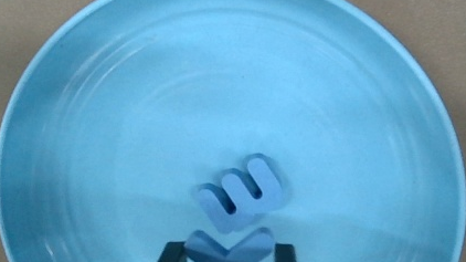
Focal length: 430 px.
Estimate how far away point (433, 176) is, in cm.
17.2
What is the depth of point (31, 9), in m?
0.193
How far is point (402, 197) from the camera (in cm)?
18.3
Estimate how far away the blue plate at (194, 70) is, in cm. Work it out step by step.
Real span ~ 18.4 cm
Edges: (0, 134), (458, 149)
Apparent span = sqrt((458 - 0)**2 + (149 - 134)**2) = 458 px
Distance = focal length * real span / apparent span = 430 * 18.4 / 458 = 17.3 cm
